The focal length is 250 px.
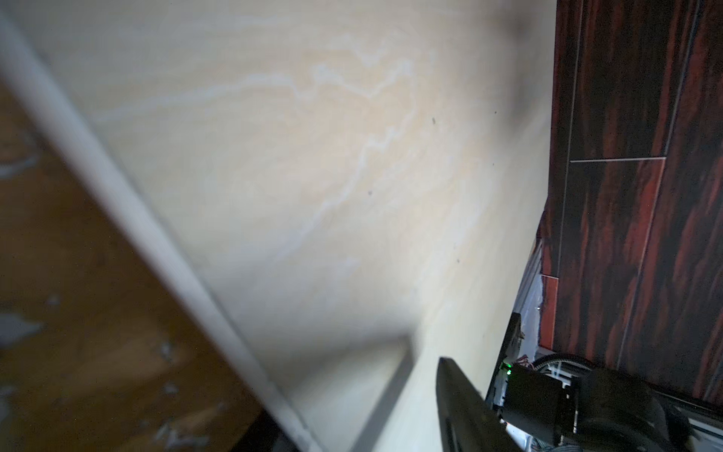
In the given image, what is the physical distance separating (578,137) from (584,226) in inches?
5.95

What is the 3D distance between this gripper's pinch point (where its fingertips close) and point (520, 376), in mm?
296

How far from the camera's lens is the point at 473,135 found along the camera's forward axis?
0.127 m

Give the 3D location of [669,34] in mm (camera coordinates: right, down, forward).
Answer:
(389, -239, 329)

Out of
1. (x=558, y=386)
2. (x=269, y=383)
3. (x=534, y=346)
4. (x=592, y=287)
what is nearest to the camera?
(x=269, y=383)

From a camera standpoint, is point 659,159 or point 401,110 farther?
point 659,159

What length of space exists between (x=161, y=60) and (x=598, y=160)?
563 millimetres

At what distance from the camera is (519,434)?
282mm

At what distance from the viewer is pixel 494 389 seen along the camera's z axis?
0.961 ft

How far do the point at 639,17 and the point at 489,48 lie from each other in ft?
1.330

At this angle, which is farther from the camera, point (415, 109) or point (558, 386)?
point (558, 386)

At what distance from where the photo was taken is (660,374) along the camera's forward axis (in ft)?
1.597

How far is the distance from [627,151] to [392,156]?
513 millimetres

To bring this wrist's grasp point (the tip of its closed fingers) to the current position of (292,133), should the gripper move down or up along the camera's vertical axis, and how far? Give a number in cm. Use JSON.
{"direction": "up", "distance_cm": 6.8}

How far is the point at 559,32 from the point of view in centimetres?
38.7

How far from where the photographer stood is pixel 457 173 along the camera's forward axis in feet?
0.380

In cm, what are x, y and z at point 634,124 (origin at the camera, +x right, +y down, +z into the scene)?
(39.4, -14.6, 37.7)

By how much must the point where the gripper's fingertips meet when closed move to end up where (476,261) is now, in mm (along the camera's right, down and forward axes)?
(68, -31, 67)

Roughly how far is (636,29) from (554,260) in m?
0.358

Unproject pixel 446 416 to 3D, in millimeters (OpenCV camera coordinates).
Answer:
(27, 62, 89)

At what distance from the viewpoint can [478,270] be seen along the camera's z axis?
0.562 feet

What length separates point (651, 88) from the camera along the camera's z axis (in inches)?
13.97

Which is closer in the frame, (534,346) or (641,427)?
(641,427)

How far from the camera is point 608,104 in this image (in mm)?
387

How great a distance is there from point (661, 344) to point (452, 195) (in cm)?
64.7

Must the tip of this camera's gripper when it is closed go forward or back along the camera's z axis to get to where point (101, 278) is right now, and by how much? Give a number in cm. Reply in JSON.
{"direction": "back", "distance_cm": 4.9}

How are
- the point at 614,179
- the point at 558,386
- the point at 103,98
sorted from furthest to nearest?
the point at 614,179, the point at 558,386, the point at 103,98
